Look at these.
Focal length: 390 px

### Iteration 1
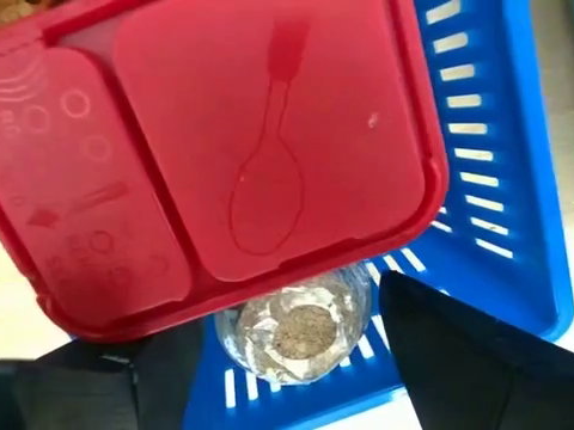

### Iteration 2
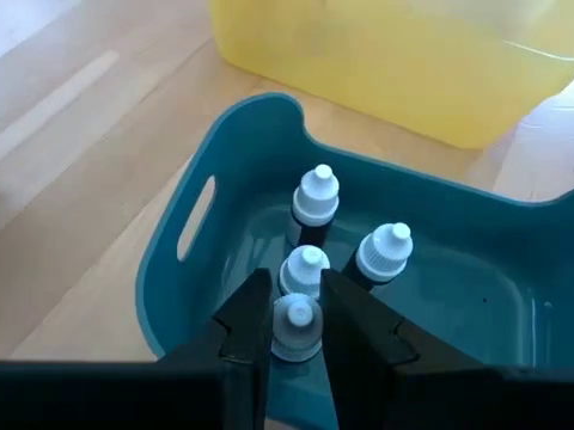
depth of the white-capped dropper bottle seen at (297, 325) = 99 mm
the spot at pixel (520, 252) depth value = 170 mm
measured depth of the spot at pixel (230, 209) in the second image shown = 160 mm
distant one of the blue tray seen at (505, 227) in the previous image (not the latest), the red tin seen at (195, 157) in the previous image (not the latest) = the blue tray
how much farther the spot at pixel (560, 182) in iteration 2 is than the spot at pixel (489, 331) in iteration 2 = 44 mm
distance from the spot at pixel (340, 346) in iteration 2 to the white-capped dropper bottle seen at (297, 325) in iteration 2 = 20 mm
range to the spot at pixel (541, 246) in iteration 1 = 93 mm
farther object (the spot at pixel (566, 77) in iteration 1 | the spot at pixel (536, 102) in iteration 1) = the spot at pixel (566, 77) in iteration 1
